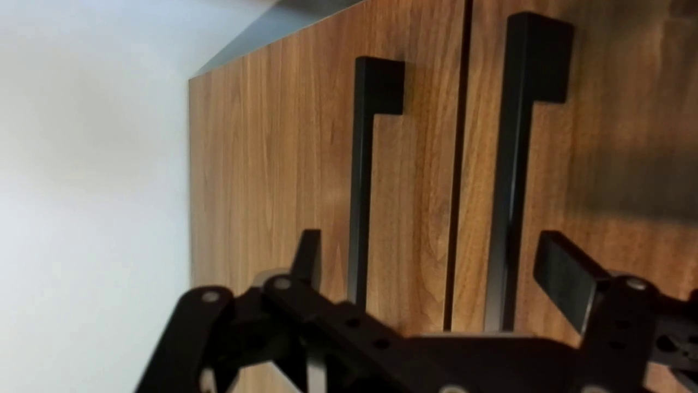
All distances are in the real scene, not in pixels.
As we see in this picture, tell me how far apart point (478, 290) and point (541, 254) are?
0.072 meters

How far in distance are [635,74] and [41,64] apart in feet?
2.451

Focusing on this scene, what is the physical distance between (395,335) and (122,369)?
0.802 metres

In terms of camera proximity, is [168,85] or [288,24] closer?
[168,85]

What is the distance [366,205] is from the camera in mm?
257

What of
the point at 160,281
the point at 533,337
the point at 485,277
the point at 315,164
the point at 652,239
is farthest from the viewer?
the point at 160,281

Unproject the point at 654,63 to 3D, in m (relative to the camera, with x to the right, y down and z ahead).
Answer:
(0.115, -0.051, 0.152)

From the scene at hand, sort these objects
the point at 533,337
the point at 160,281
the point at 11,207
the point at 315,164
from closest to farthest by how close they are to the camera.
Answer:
the point at 533,337 < the point at 315,164 < the point at 11,207 < the point at 160,281

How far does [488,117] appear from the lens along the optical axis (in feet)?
0.693

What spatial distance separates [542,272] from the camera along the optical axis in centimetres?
15.3

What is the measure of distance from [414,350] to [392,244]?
0.201 metres

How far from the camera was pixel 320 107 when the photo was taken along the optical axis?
1.157ft

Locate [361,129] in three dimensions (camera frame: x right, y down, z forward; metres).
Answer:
(0.006, -0.043, 0.252)

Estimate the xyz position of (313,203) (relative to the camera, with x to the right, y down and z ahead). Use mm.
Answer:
(-36, 5, 370)

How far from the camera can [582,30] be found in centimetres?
17.2

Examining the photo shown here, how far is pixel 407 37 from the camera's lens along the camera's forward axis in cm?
25.8

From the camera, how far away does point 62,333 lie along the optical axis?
66.0 centimetres

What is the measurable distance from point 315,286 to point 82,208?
0.669 m

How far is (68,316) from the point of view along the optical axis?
660 mm

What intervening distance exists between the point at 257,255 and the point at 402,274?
26.5cm

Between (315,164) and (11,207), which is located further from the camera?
(11,207)

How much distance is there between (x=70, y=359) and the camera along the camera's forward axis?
0.671m

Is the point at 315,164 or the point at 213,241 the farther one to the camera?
the point at 213,241
